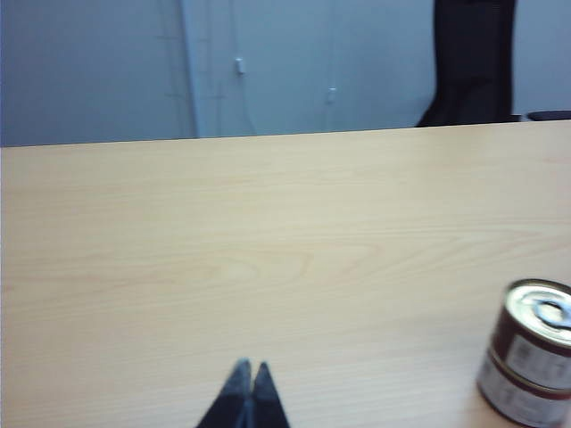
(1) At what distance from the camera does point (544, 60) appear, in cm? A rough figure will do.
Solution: Depth: 204 cm.
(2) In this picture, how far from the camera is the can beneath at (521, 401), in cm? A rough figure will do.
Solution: 24 cm.
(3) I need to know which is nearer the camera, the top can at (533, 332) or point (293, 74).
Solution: Closer: the top can at (533, 332)
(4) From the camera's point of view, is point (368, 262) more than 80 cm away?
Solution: no
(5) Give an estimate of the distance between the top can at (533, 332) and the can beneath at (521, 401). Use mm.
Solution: 46 mm or so.
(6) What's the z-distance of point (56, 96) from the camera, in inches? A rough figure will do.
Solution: Close to 68 in.
